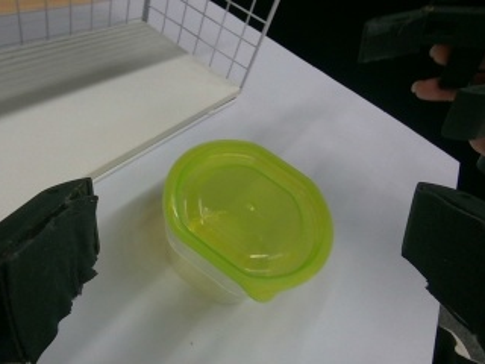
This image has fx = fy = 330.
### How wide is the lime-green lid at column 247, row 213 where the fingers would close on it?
0.102m

